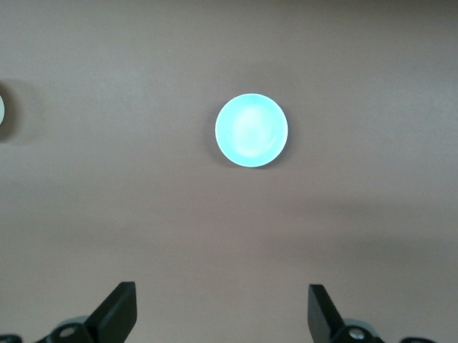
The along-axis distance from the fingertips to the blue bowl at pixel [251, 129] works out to 37.4 centimeters.
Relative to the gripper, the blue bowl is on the right.
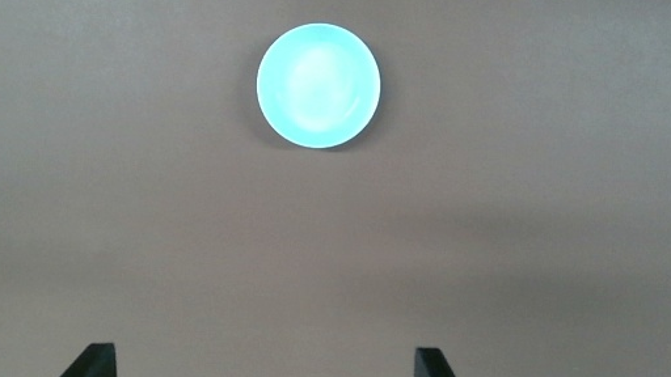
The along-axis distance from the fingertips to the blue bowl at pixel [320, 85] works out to 38.3 centimeters.
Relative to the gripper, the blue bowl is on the right.
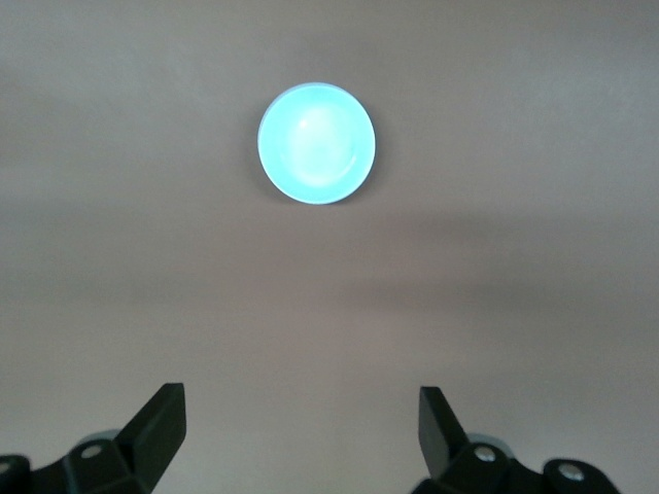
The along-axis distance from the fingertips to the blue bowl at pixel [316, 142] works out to 30.2 centimeters.
